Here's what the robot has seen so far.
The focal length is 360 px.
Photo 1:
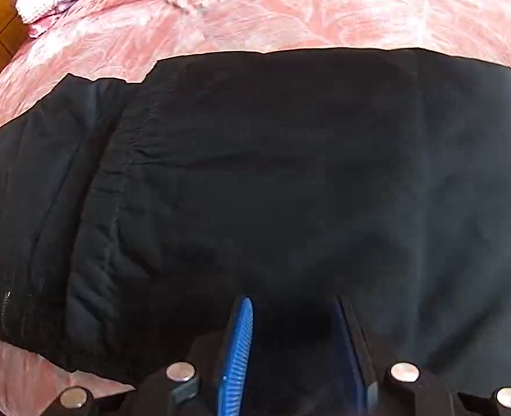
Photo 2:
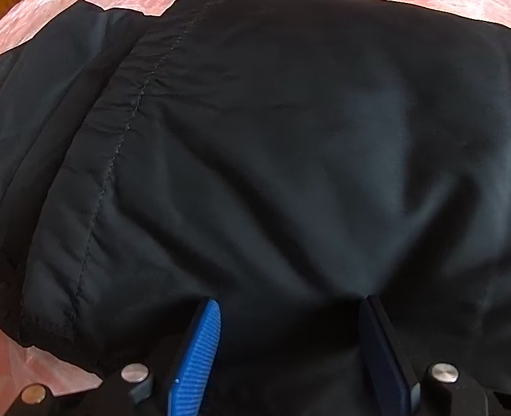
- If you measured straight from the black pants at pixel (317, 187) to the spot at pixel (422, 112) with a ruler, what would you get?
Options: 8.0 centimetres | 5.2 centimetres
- 5.2 centimetres
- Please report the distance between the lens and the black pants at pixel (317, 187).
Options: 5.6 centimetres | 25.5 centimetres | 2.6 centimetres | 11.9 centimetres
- 11.9 centimetres
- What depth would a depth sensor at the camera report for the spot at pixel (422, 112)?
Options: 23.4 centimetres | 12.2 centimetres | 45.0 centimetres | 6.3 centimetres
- 12.2 centimetres
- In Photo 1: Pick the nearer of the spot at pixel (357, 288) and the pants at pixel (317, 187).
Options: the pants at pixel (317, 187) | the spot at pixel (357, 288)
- the spot at pixel (357, 288)
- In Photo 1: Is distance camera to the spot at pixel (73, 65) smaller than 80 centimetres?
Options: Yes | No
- Yes
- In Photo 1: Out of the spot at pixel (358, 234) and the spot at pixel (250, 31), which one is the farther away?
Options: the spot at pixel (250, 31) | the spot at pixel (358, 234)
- the spot at pixel (250, 31)
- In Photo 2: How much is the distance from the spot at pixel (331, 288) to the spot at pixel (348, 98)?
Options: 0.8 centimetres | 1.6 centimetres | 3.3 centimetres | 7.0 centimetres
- 7.0 centimetres
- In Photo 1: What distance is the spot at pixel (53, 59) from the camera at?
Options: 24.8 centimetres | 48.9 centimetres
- 48.9 centimetres
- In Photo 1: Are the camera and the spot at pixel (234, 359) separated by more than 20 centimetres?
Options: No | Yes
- No
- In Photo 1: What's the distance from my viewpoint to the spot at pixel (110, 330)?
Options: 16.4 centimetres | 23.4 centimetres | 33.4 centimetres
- 16.4 centimetres
